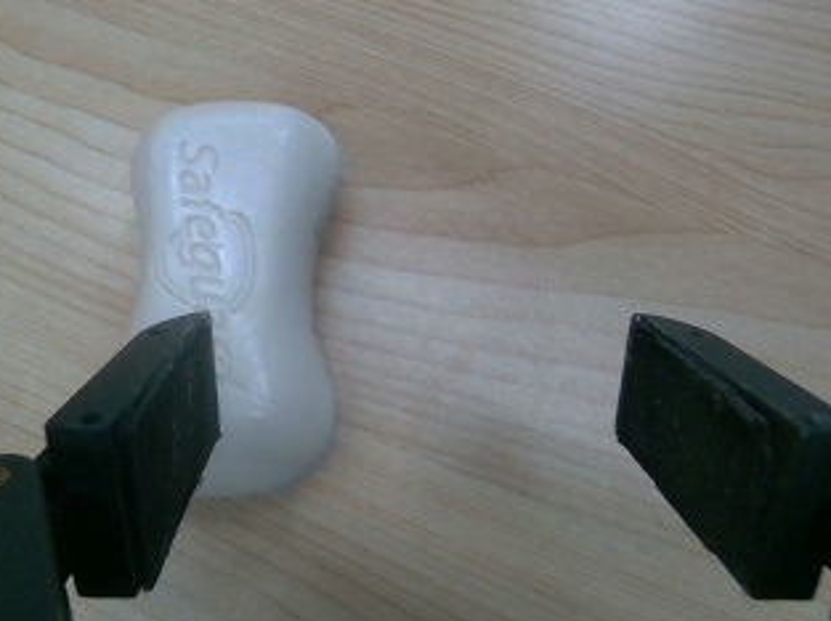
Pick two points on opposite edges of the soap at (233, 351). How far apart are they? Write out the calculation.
Actual size: about 9.0 cm
Edges: (231, 495), (237, 102)
Size in pixels = sqrt((237 - 231)^2 + (495 - 102)^2) = 393 px
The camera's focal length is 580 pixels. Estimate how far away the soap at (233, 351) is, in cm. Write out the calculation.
Distance from the camera = focal length * actual size / size in pixels = 580 * 9.0 / 393 = 13.3 cm
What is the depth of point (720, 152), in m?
0.160
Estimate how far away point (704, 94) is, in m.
0.165
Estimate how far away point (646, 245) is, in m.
0.153
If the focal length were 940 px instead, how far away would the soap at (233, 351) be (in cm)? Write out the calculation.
Distance from the camera = focal length * actual size / size in pixels = 940 * 9.0 / 393 = 21.5 cm
